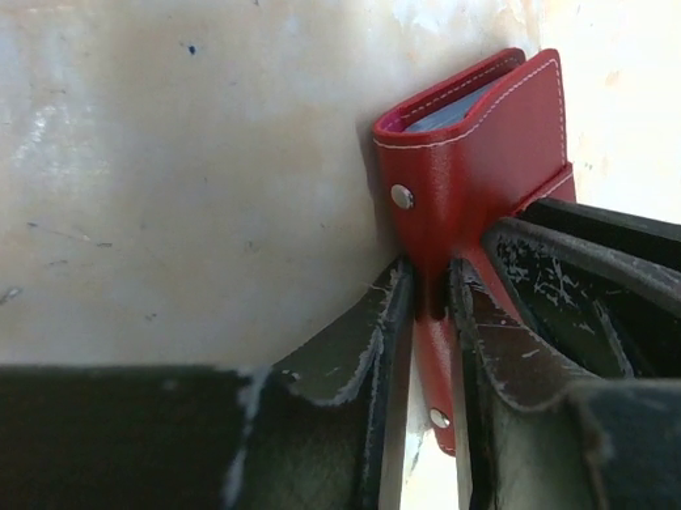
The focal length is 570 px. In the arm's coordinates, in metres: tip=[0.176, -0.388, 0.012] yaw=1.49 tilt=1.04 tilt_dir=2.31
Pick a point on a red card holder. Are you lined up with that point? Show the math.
Red card holder: at (468, 170)
Where the gripper would land if lowered straight down: (425, 269)
Gap right in the image: about 0.002 m
Gap up in the image: about 0.027 m
Image right, in the arm's axes = (cos(yaw), sin(yaw)) = (cos(1.49), sin(1.49)) = (0.081, 0.997)
Image up, in the arm's axes = (-sin(yaw), cos(yaw)) = (-0.997, 0.081)
Move = gap right * image right + gap up * image up = 0.002 * (0.081, 0.997) + 0.027 * (-0.997, 0.081) = (-0.027, 0.004) m
Goal = tip + move = (0.176, -0.388) + (-0.027, 0.004) = (0.149, -0.384) m
Length of the move = sqrt((-0.027)^2 + 0.004^2) = 0.027 m
Lined up (within 0.02 m)? 0.027 >= 0.02, so no
